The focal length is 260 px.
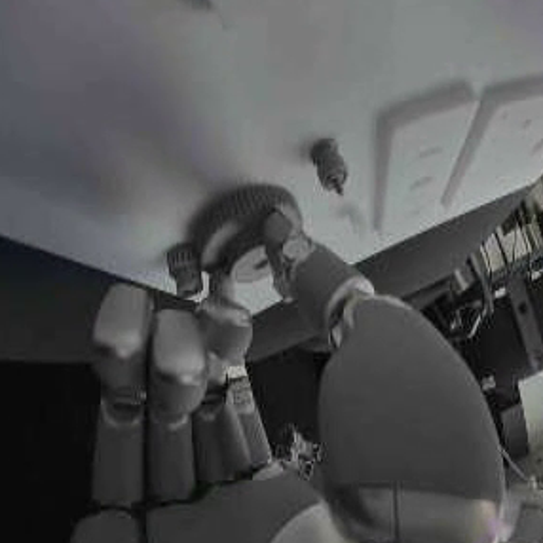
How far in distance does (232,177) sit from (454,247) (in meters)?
0.395

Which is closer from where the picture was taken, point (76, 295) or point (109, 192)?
point (109, 192)

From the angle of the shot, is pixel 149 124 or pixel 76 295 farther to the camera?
pixel 76 295

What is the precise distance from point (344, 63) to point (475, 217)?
11.17 inches

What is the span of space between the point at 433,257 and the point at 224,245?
0.364 meters

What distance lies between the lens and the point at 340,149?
0.118 meters

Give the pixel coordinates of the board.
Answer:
[169,44]

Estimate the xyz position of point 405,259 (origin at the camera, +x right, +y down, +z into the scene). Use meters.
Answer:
(0.181, -0.018, 0.323)

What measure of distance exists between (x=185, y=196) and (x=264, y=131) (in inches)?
1.67

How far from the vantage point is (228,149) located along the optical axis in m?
0.100

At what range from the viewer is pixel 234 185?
119 millimetres

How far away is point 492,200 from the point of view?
218mm

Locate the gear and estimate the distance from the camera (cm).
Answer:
[236, 226], 12.4 cm

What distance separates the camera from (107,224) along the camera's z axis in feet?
0.346

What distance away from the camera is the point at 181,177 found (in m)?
0.103

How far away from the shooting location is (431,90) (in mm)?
95

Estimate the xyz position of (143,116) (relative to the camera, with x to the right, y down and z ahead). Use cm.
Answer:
(-4.2, -4.2, 7.5)

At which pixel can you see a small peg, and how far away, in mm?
[329,162], 107 mm

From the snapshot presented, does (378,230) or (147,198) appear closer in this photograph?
(147,198)

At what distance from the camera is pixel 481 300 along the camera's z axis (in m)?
0.810
